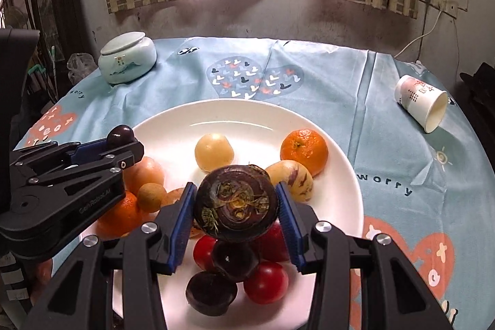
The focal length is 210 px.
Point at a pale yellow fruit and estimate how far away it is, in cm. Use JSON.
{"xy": [214, 151], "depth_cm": 19.7}
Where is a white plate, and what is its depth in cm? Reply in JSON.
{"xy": [247, 112], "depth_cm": 25.1}
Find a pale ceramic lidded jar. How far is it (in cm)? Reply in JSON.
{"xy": [127, 57], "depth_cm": 35.9}
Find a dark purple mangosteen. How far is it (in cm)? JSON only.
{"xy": [236, 207], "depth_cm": 9.9}
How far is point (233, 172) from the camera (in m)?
0.11
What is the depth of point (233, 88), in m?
0.33
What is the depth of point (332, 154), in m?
0.19
